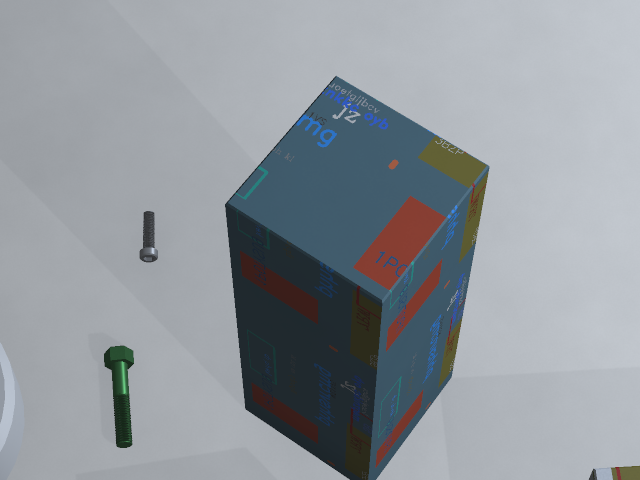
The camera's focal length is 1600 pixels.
Input: What's the depth of the spot at (x=313, y=191) in this frame?
Output: 601 mm
Input: From the camera's point of view, is the box at (x=352, y=276) more than 1000 mm away?
Output: No
Input: What is the distance between the camera and the bolt at (x=148, y=238)?
Output: 809 mm
Input: camera to the spot at (x=374, y=238) distance pls
Output: 591 mm
Input: Less than 1000 mm from the camera: is that where the spot at (x=449, y=358) is?
Output: Yes
Input: If you stretched a string from the box at (x=352, y=276) straight to the bolt at (x=148, y=238), how long would it be?
Output: 246 mm
Input: Please tell me the depth of the spot at (x=321, y=148) as seen from the camera.
Output: 610 mm
Input: In this picture, how far from the camera is the spot at (x=257, y=412)?
Output: 763 mm
